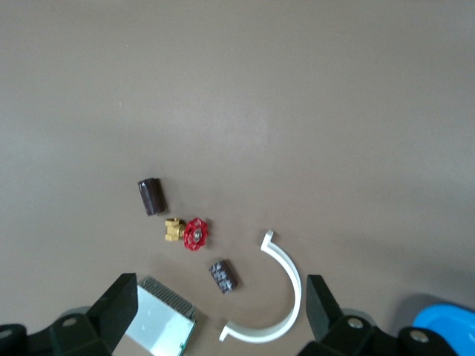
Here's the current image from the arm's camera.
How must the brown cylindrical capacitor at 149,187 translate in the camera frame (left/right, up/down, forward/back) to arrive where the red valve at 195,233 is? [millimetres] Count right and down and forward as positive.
83, 72, -36
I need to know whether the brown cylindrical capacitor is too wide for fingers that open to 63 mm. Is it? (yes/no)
No.
